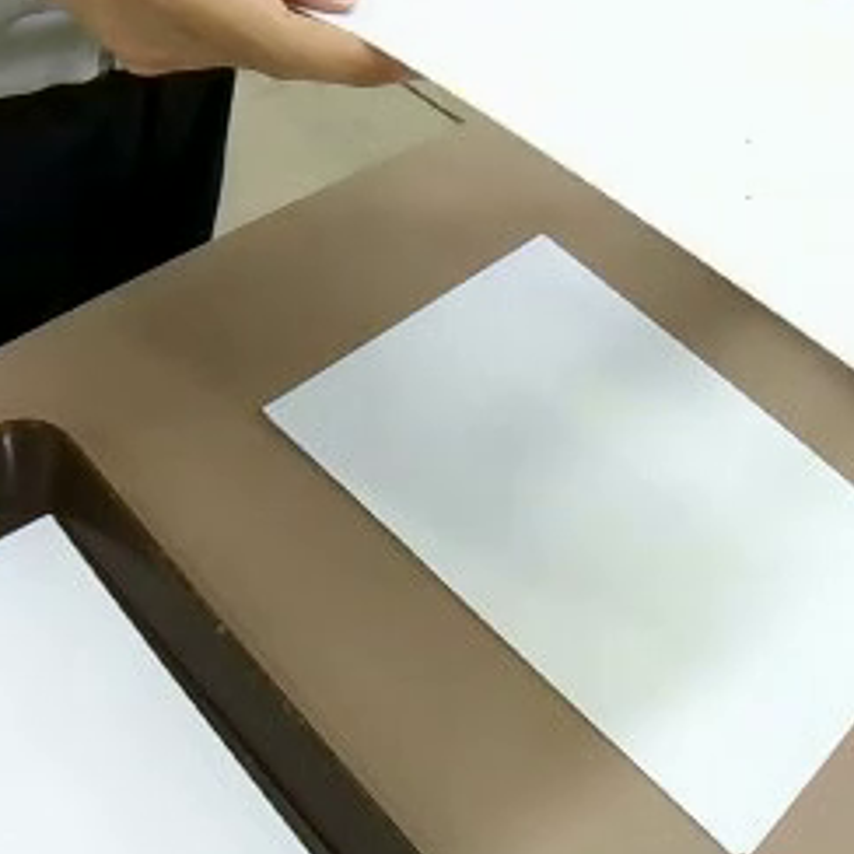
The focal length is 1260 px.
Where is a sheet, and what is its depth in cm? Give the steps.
Location: (663, 551)
Edge pixels: (418, 313), (853, 724)
Size in the image = sqrt((853 - 418)**2 + (724 - 313)**2) = 598 px
Physical size ~ 29.7 cm
Distance from the camera = focal length * physical size / size in the image = 1260 * 29.7 / 598 = 62.6 cm
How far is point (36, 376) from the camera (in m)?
0.580
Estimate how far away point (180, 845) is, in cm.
46.7
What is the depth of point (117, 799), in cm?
47.3
